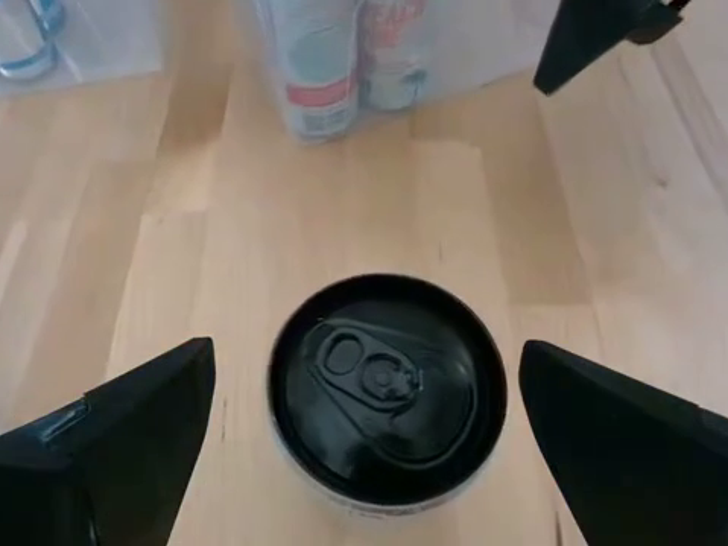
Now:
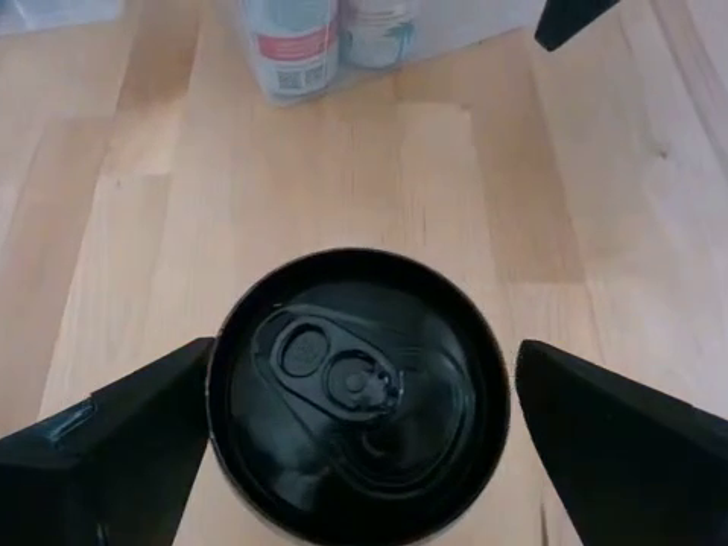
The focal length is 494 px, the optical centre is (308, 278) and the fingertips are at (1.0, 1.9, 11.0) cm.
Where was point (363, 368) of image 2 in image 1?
[390, 368]
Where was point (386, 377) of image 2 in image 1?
[409, 375]
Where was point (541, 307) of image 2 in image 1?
[551, 327]
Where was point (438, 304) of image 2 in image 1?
[451, 319]
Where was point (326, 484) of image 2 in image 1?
[361, 455]
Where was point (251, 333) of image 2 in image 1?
[300, 341]
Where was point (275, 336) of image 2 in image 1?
[320, 343]
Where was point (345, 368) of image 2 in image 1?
[376, 368]
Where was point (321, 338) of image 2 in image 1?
[356, 344]
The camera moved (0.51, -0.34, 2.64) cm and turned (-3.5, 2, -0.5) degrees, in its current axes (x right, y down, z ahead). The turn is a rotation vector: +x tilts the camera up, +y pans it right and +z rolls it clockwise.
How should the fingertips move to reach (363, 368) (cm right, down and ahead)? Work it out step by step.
Same point in image 1: (390, 368)
Lens distortion: small
Without the rotation = (390, 368) rotated by (3.5, -2, 0.5) degrees = (371, 337)
Shift in y = 337 - 368 = -31 px
Pixels from centre = 337 - 278 = 59 px
Depth = (focal length * move down - pixels from centre * move ahead) / shift = (494 * (-0.34) - 59 * 2.64) / (-31) = (-167.96 - 155.76) / (-31) = -323.72 / (-31) = 10.4 cm
Right of the camera = (x - centre x) * depth / focal length = (363 - 308) * 10.4 / 494 = 1.2 cm
Down from the camera = (y - centre y) * depth / focal length = (368 - 278) * 10.4 / 494 = 1.9 cm
Offset = (right, down, depth) - fingertips = (1.2, 1.9, 10.4) - (1.0, 1.9, 11.0) = (0.2, 0.0, -0.6) cm
If I closed now, would that point be between the fingertips? yes
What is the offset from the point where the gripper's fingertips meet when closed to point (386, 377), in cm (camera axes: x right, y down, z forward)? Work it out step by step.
Same point in image 1: (409, 375)
Lens distortion: small
Without the rotation = (409, 375) rotated by (3.5, -2, 0.5) degrees = (390, 344)
Shift in y = 344 - 377 = -33 px
Pixels from centre = 344 - 278 = 66 px
Depth = (focal length * move down - pixels from centre * move ahead) / shift = (494 * (-0.34) - 66 * 2.64) / (-33) = (-167.96 - 174.24) / (-33) = -342.2 / (-33) = 10.4 cm
Right of the camera = (x - centre x) * depth / focal length = (386 - 308) * 10.4 / 494 = 1.6 cm
Down from the camera = (y - centre y) * depth / focal length = (377 - 278) * 10.4 / 494 = 2.1 cm
Offset = (right, down, depth) - fingertips = (1.6, 2.1, 10.4) - (1.0, 1.9, 11.0) = (0.6, 0.2, -0.6) cm
If I closed now, would that point be between the fingertips? yes
